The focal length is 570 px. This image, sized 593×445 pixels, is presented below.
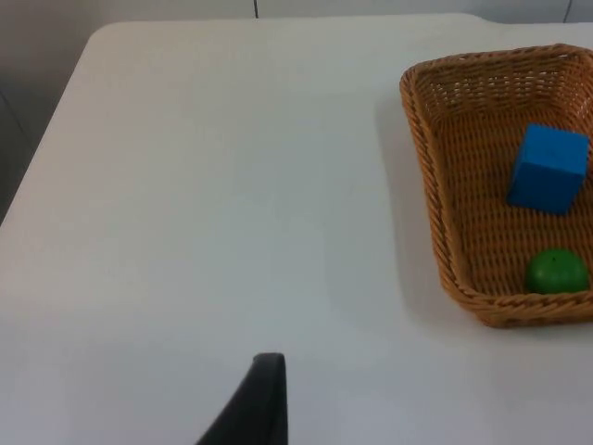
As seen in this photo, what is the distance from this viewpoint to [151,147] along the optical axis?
0.594 metres

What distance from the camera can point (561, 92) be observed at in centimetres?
57.1

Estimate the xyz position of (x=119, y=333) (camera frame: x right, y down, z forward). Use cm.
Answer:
(-14.4, 8.0, 45.4)

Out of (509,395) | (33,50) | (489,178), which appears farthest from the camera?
(33,50)

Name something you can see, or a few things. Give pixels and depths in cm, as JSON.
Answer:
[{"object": "basket", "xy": [422, 158], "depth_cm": 48.3}, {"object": "blue cube", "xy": [548, 170], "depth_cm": 45.9}]

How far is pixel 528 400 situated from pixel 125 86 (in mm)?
532

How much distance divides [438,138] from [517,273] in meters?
0.168

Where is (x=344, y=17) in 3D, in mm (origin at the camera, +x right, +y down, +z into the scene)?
(56, -276, 732)

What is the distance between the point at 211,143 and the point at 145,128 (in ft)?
0.263

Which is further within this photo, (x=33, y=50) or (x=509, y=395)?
(x=33, y=50)

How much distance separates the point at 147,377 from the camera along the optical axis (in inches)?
16.93

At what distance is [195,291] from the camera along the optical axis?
0.477 m

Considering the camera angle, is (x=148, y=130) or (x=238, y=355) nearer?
(x=238, y=355)

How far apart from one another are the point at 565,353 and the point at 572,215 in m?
0.132

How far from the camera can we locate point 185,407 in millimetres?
414

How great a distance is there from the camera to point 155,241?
51.3cm

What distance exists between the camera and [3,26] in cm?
75.1

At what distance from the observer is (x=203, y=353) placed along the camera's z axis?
44.0cm
